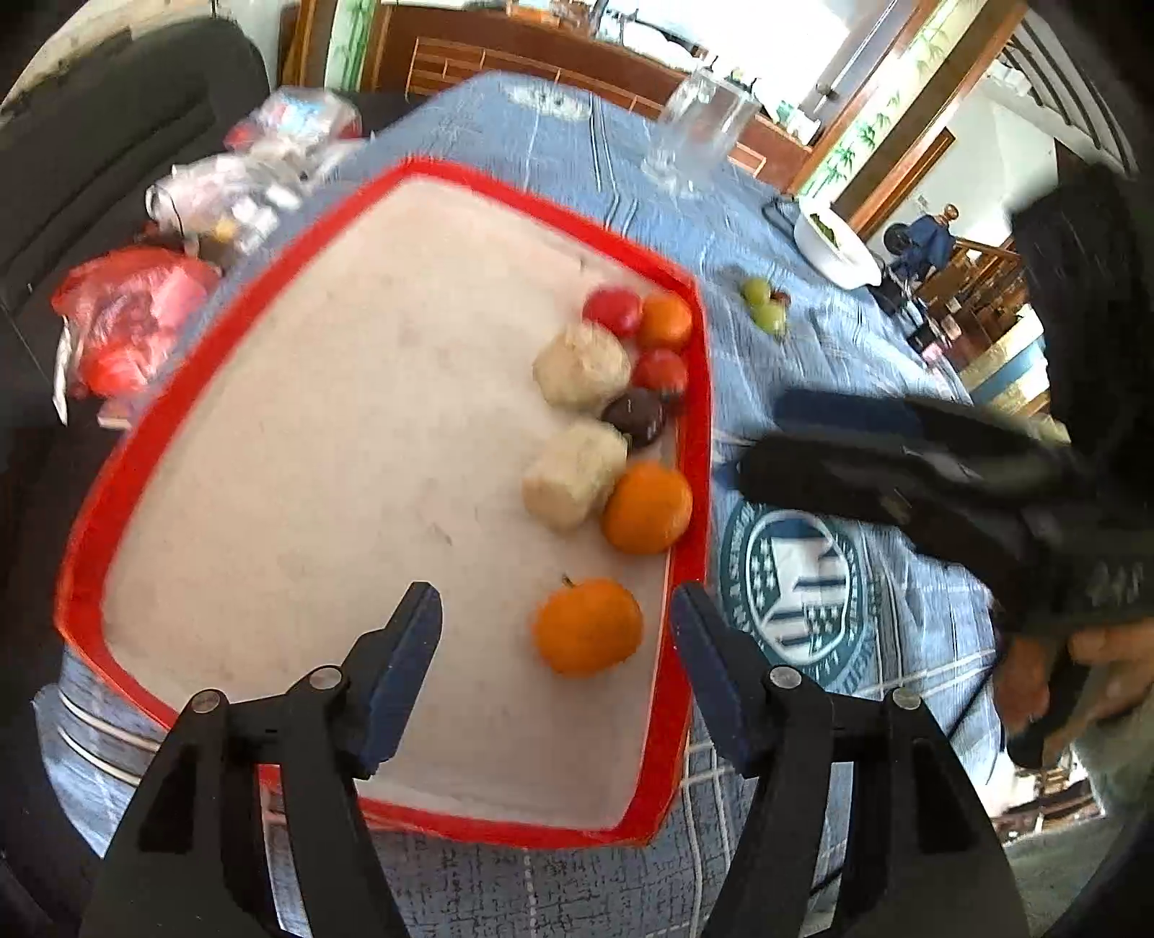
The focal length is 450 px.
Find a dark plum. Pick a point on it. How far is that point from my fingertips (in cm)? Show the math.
Where the fingertips would meet: pixel (554, 589), depth ≈ 13.1 cm
Dark plum: pixel (635, 418), depth ≈ 19.0 cm
Forward = object depth - fingertip depth = 19.0 - 13.1 = 5.9 cm
Right of the fingertips ≈ 3.5 cm
Down from the fingertips ≈ -5.9 cm
Total distance = √(forward² + right² + down²) = √(5.9² + 3.5² + (-5.9)²) = 9.0 cm
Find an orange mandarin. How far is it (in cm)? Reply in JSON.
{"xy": [588, 626], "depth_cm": 12.7}
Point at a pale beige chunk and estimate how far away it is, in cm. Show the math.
Position in the image: (573, 473)
Edges: (540, 522), (609, 426)
Apparent size = √((609 - 540)² + (522 - 426)²) = 118 px
Physical size ≈ 4.5 cm
Distance from the camera = focal length × physical size / apparent size = 450 × 4.5 / 118 = 17.2 cm
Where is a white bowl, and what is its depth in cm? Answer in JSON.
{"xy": [837, 244], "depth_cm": 43.1}
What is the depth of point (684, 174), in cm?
38.1
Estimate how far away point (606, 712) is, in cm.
14.5
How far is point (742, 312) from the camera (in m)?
0.309
